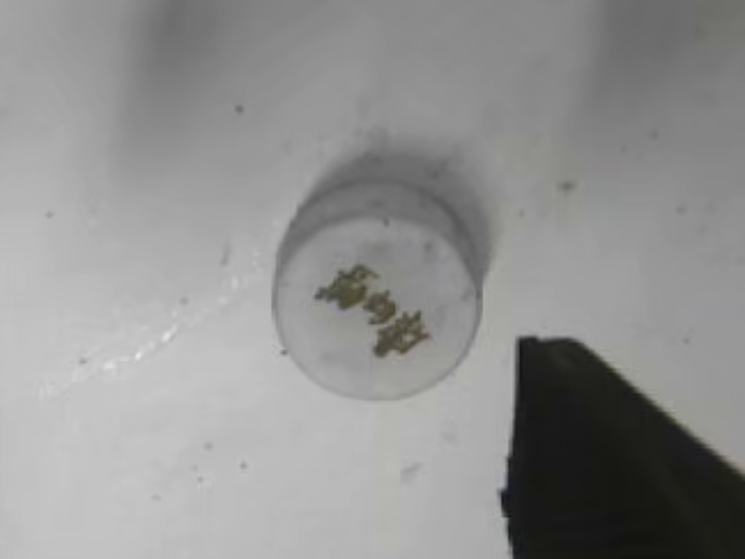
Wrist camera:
How far is the cap near 378,293 from my fingertips?
The cap near 378,293 is 37mm away.
